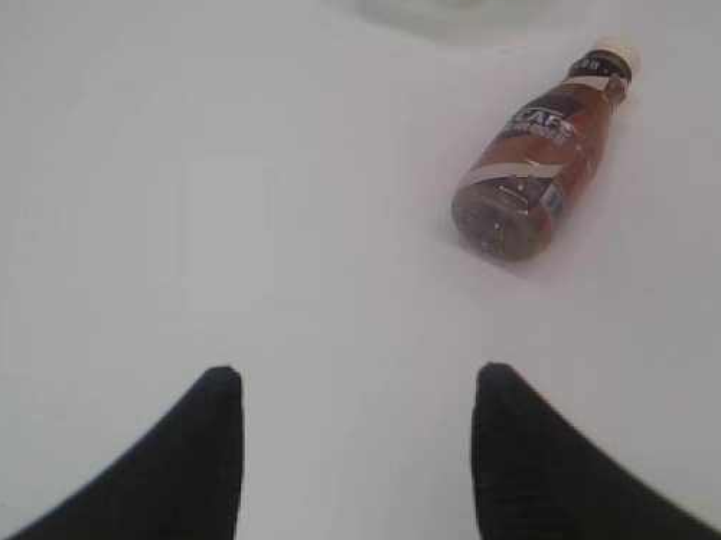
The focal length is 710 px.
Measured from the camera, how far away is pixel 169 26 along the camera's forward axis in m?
0.537

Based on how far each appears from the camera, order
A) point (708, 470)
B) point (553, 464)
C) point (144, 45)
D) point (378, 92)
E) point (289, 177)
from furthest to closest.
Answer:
point (144, 45) > point (378, 92) > point (289, 177) > point (708, 470) > point (553, 464)

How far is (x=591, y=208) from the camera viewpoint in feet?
1.393

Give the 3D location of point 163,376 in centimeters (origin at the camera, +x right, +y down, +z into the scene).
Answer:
(-10.4, 5.6, 37.9)

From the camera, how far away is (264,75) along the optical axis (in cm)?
50.1

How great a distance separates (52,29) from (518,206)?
0.397 metres

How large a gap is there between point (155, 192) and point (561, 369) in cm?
26.6

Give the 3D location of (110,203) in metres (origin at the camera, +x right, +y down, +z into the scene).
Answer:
(-0.158, -0.042, 0.444)

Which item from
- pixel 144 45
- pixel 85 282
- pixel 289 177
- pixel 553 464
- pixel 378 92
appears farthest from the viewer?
pixel 144 45

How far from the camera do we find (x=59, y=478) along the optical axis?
0.352 meters

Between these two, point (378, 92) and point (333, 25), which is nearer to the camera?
point (378, 92)

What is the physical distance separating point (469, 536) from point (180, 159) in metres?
0.287

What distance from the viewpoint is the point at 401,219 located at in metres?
0.427

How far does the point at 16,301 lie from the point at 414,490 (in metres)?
0.248

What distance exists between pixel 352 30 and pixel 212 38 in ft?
0.348

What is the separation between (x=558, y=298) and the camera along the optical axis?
393mm

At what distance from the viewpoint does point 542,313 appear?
38.8 centimetres

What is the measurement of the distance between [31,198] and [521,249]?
306 millimetres

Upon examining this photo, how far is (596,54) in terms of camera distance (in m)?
0.439

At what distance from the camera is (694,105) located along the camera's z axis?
1.526ft

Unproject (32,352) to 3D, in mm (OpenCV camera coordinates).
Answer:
(-179, 45, 390)

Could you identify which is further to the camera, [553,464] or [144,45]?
[144,45]

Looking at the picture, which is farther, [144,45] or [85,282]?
[144,45]
